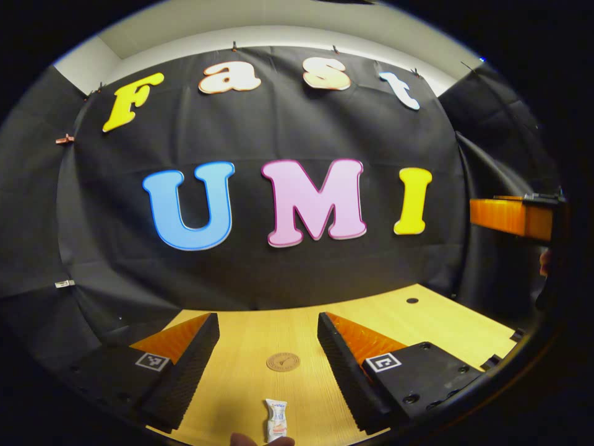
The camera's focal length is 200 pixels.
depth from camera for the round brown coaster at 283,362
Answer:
approximately 42.1 cm
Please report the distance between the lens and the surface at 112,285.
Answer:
approximately 49.4 cm
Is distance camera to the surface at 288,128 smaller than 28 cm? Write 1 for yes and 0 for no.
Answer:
0
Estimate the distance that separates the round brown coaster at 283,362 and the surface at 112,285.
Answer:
approximately 72.5 cm
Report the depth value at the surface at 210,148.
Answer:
approximately 56.5 cm
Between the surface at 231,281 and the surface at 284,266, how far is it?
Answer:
approximately 21.2 cm
